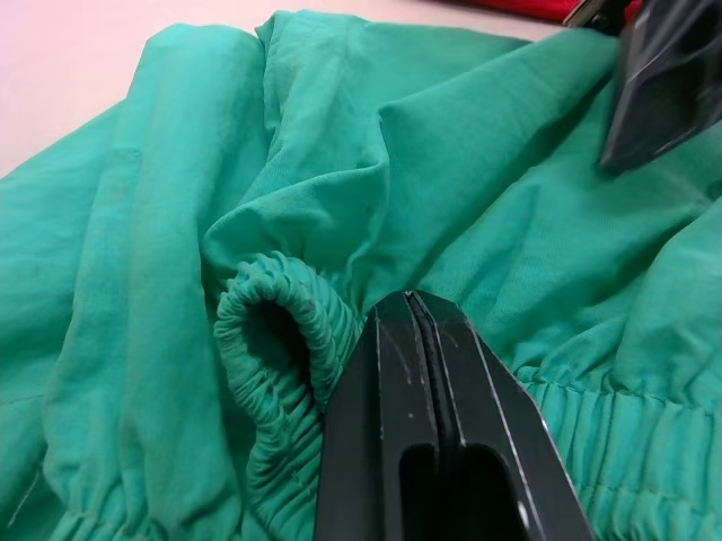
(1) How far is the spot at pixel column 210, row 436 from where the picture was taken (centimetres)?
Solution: Approximately 7.4 centimetres.
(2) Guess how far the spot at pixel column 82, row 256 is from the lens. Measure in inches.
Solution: Approximately 3.5 inches.
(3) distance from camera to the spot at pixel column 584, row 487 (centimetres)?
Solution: Approximately 7.4 centimetres.
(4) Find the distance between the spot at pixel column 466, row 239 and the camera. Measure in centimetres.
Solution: Approximately 10.3 centimetres.
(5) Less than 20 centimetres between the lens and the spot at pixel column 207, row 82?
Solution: Yes.
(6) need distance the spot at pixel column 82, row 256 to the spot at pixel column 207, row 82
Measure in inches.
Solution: Approximately 2.2 inches.
